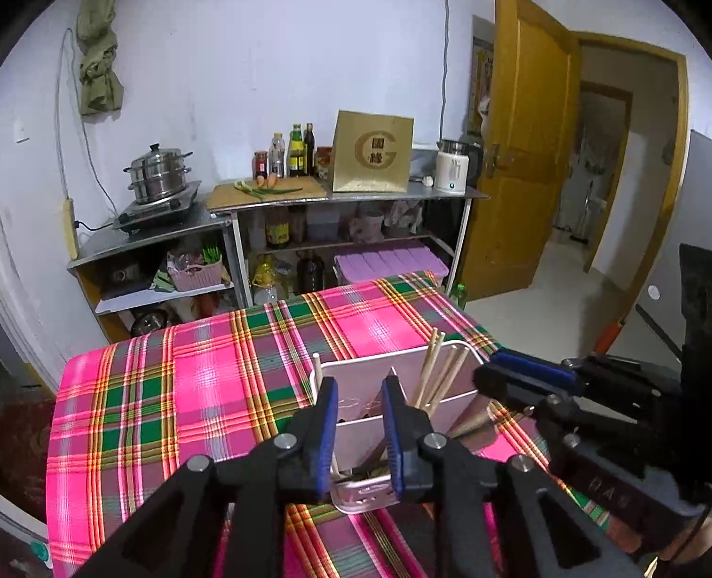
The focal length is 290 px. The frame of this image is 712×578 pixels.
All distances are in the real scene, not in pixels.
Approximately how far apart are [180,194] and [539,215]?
1.968 m

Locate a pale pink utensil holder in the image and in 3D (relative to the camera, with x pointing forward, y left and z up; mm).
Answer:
(362,427), at (209, -5, -108)

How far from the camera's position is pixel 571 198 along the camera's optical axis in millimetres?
2766

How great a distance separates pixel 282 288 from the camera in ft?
4.729

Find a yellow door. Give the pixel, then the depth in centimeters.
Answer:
[517,143], 119.7 centimeters

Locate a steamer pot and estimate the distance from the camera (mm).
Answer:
[157,173], 841 mm

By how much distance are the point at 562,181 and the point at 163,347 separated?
2185mm

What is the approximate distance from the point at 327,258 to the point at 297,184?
0.513 m

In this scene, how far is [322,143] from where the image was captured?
4.261 ft

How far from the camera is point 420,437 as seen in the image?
80 mm

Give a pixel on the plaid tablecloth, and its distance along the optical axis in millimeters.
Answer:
(197,387), 348 millimeters

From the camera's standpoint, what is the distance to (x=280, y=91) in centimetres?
109.2

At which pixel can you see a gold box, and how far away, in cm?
[371, 152], 97.2 cm

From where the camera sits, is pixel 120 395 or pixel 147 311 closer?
pixel 120 395

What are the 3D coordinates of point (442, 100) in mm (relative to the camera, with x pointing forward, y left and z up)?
(1329, -481, 1073)

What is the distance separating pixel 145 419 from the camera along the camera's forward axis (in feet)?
0.949

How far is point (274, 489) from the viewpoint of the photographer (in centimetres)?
5.7

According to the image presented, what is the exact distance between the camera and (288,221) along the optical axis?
1340 millimetres

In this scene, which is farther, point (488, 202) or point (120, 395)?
point (488, 202)

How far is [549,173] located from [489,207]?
1.908ft

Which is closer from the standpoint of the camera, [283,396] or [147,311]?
[283,396]

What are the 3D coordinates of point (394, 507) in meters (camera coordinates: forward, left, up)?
(0.236, -0.040, -0.227)

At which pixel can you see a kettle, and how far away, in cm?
(454,171), 110.7 cm
